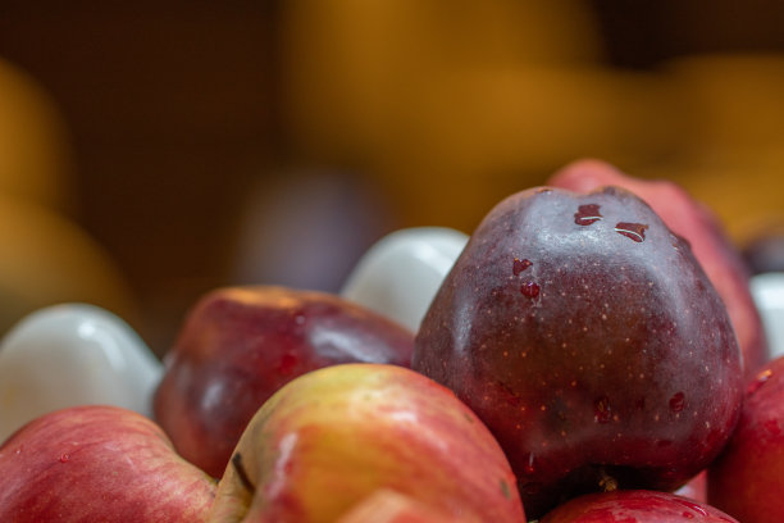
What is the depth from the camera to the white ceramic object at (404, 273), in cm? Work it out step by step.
Edges: (442, 227), (390, 320)
Physical size across the view ≈ 3.4 cm
Size in pixels = sqrt((442 - 390)^2 + (320 - 227)^2) = 107 px
Focal length ≈ 1950 px
Distance from the camera = focal length * physical size / size in pixels = 1950 * 3.4 / 107 = 62.0 cm
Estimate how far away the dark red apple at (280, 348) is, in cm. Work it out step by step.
Edges: (177, 452), (397, 323)
Physical size across the view ≈ 6.4 cm
Size in pixels = sqrt((397 - 177)^2 + (452 - 323)^2) = 255 px
Distance from the camera = focal length * physical size / size in pixels = 1950 * 6.4 / 255 = 48.9 cm
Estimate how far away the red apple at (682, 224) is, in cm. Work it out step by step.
Edges: (563, 167), (767, 359)
Physical size across the view ≈ 7.5 cm
Size in pixels = sqrt((767 - 563)^2 + (359 - 167)^2) = 280 px
Distance from the camera = focal length * physical size / size in pixels = 1950 * 7.5 / 280 = 52.2 cm
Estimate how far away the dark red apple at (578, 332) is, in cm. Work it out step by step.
Edges: (488, 213), (690, 480)
Physical size across the view ≈ 7.0 cm
Size in pixels = sqrt((690 - 488)^2 + (480 - 213)^2) = 335 px
Distance from the camera = focal length * physical size / size in pixels = 1950 * 7.0 / 335 = 40.7 cm
